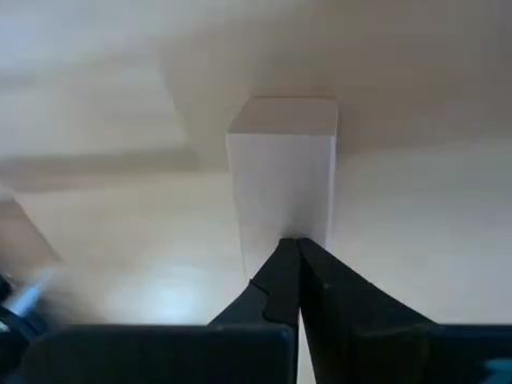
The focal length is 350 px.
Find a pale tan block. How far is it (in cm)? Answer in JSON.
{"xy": [283, 131], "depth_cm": 9.4}
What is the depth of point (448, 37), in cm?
9.5
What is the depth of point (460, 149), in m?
0.112
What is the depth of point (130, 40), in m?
0.114
